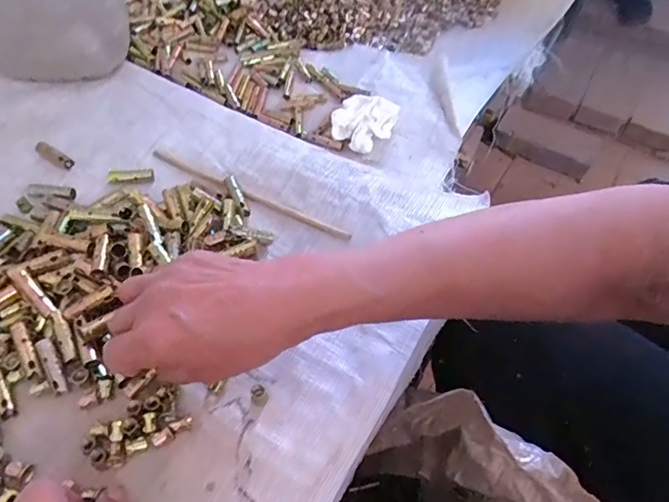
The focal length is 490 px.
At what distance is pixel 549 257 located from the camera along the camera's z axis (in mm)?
268

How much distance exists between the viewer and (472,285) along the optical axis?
274 mm

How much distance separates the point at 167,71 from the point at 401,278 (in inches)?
17.35

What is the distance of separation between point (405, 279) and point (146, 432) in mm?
196

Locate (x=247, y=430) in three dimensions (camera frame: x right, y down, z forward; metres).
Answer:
(-0.057, 0.118, 0.322)

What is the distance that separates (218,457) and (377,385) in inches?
4.45

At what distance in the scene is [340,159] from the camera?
1.574 feet

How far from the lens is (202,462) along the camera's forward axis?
1.022 feet

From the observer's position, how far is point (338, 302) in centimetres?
27.8

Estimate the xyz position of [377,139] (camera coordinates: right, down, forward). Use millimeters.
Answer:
(44, -114, 505)

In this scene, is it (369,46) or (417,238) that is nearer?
(417,238)

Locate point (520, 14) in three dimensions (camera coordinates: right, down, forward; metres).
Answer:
(0.329, -0.416, 0.865)

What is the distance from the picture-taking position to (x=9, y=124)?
490 mm

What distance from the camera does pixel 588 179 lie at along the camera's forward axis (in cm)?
130.6

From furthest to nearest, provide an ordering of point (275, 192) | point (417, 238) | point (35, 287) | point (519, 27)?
point (519, 27)
point (275, 192)
point (35, 287)
point (417, 238)

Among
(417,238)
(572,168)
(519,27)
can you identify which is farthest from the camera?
(572,168)

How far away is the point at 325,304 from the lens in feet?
0.915

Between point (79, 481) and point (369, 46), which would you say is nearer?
point (79, 481)

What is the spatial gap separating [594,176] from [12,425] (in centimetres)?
138.1

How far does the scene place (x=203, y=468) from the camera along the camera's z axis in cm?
30.9

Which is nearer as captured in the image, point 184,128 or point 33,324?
point 33,324

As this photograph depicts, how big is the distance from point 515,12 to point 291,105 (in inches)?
21.26
